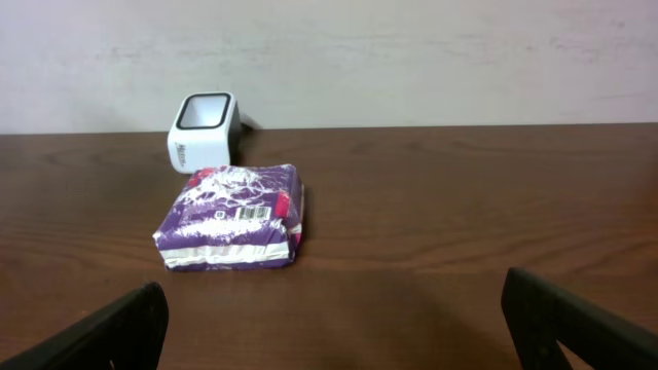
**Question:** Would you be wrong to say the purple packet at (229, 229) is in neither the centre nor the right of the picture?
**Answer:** no

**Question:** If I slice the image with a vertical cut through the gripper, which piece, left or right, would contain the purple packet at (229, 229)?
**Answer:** left

